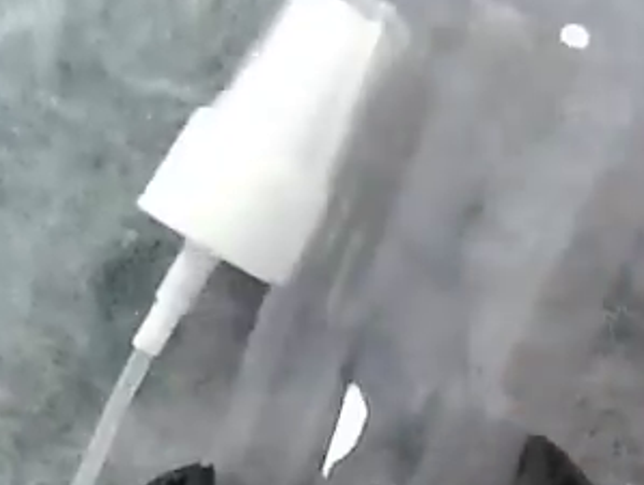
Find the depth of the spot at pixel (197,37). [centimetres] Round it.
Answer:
16
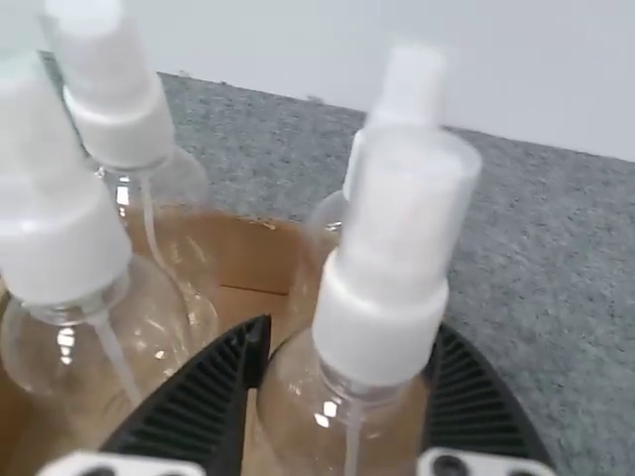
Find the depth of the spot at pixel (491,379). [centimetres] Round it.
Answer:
11
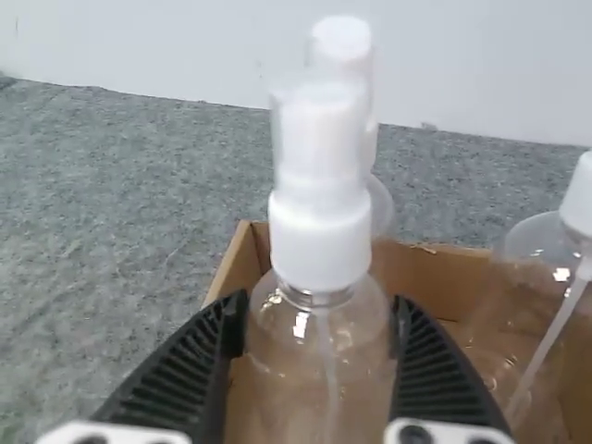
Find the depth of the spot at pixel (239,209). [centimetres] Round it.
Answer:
36
